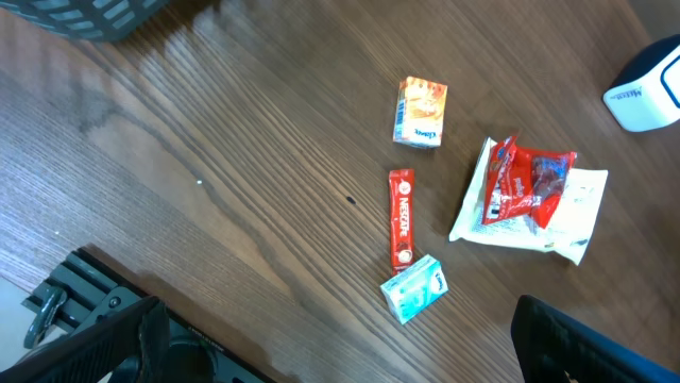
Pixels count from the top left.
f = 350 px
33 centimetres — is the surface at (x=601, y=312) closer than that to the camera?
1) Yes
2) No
2
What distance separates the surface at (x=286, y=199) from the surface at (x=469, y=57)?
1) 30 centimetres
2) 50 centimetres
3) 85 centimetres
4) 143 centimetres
1
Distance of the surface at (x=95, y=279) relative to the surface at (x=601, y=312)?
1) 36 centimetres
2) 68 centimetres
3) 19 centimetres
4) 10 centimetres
2
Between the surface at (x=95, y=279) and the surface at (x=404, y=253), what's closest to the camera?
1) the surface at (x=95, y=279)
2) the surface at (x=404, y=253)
1
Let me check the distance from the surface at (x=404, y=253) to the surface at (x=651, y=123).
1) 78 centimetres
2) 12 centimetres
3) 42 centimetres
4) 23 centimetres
3
